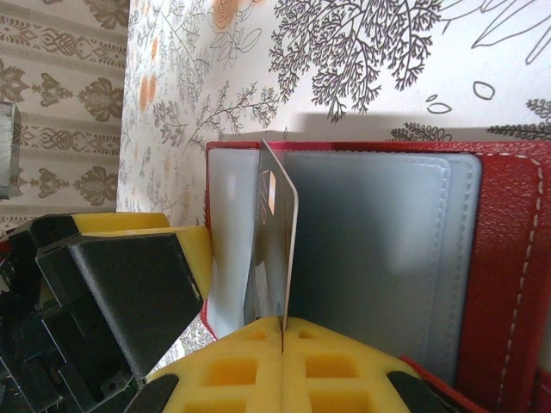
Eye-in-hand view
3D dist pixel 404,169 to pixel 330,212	0.027 metres
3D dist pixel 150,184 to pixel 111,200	0.301 metres
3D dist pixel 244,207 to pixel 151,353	0.068 metres
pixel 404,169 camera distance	0.080 metres
